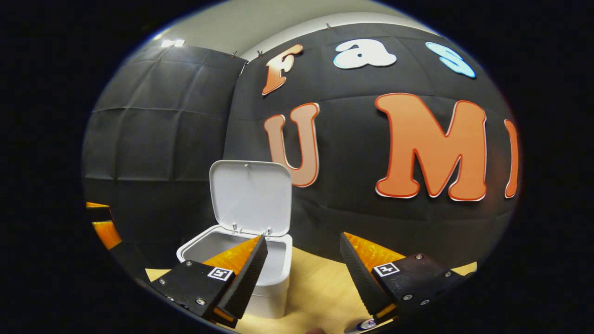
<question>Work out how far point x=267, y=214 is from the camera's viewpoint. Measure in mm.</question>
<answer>306 mm</answer>
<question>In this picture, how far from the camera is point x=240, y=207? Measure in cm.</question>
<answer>30.4 cm</answer>
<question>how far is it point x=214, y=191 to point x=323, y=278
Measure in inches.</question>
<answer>18.6 in</answer>
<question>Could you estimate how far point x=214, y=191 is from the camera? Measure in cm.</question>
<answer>29.8 cm</answer>
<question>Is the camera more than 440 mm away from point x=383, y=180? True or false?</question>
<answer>false</answer>
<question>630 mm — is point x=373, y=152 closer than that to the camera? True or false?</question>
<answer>true</answer>
